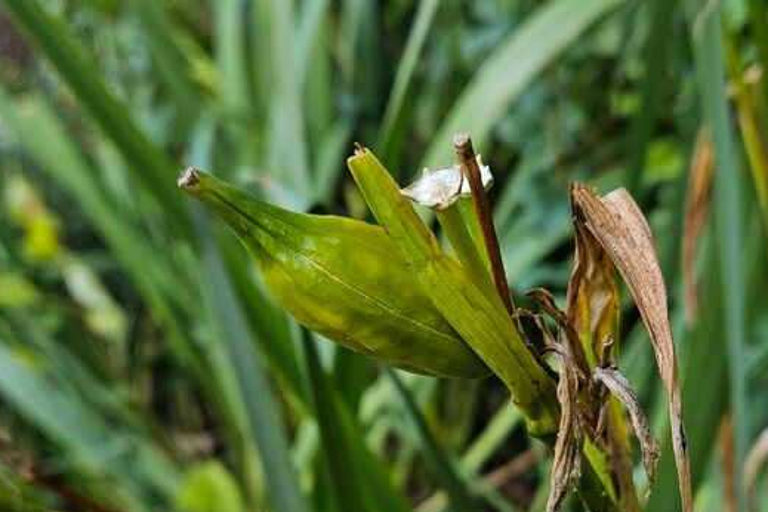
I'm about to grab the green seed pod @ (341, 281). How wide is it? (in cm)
~1.9 centimeters.

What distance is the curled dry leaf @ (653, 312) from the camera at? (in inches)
~9.0 inches.

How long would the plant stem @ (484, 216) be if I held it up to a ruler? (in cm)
~2.8 centimeters.

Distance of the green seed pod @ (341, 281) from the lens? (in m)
~0.234 meters.

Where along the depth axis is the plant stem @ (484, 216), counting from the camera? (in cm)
~22.8 centimeters.

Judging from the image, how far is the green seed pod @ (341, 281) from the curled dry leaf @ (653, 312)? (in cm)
~4.8 centimeters.

